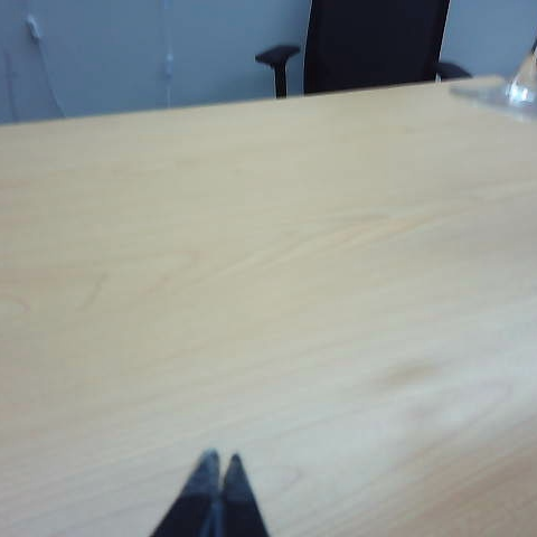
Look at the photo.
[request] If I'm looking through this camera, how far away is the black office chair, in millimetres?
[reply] 1715
